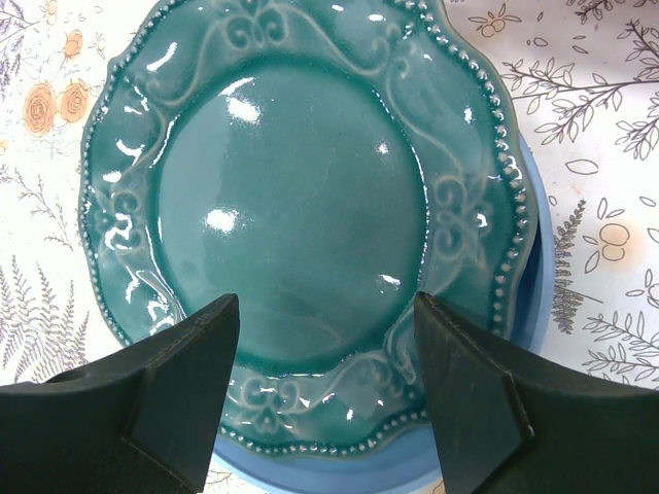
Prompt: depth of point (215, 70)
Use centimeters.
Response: 17.7 cm

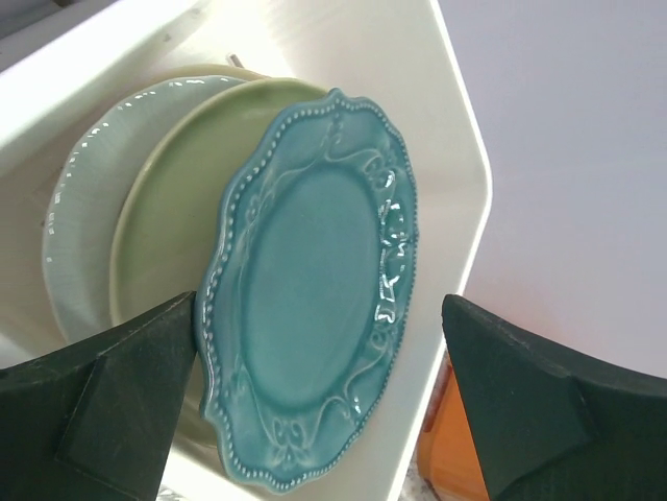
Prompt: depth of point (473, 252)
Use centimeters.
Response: 35.3 cm

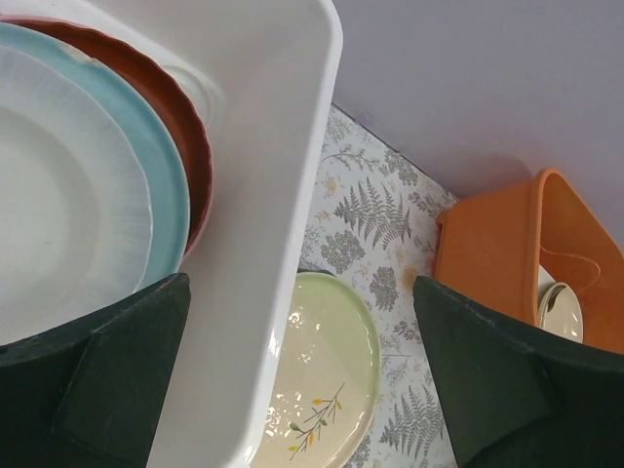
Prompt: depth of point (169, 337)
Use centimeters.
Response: 12.9 cm

